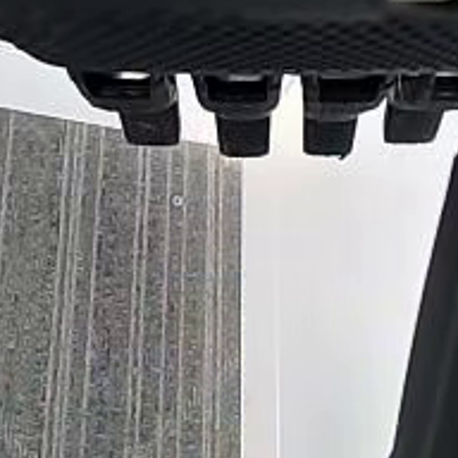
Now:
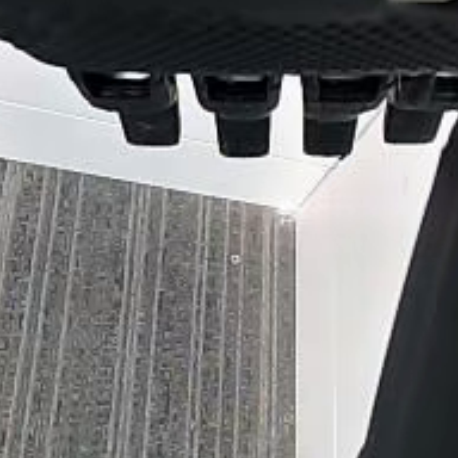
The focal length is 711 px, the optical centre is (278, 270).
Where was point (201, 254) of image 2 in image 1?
[142, 195]
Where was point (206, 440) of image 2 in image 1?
[149, 386]
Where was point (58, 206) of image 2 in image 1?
out of view
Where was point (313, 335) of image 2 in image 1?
[258, 278]
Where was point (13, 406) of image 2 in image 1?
out of view
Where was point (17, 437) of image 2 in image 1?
out of view
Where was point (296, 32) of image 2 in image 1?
on the gripper
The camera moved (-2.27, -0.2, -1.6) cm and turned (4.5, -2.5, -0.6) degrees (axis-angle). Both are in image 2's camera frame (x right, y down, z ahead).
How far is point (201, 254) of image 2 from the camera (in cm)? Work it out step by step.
Match in image 1: (142, 195)
Lens distortion: small
Without the rotation = (142, 195) rotated by (-4.5, 2.5, 0.6) degrees = (175, 250)
Parallax in x = 175 − 201 = -26 px
Pixels from centre = 175 − 278 = -103 px
Depth = (focal length × move right − pixels from centre × move ahead) / parallax = (711 × (-2.27) − (-103) × (-1.6)) / (-26) = (-1613.97 − 164.8) / (-26) = -1778.77 / (-26) = 68.4 cm
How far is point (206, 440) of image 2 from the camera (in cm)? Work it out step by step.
Match in image 1: (149, 386)
Lens distortion: small
Without the rotation = (149, 386) rotated by (-4.5, 2.5, 0.6) degrees = (178, 442)
Parallax in x = 178 − 206 = -28 px
Pixels from centre = 178 − 278 = -100 px
Depth = (focal length × move right − pixels from centre × move ahead) / parallax = (711 × (-2.27) − (-100) × (-1.6)) / (-28) = (-1613.97 − 160) / (-28) = -1773.97 / (-28) = 63.4 cm
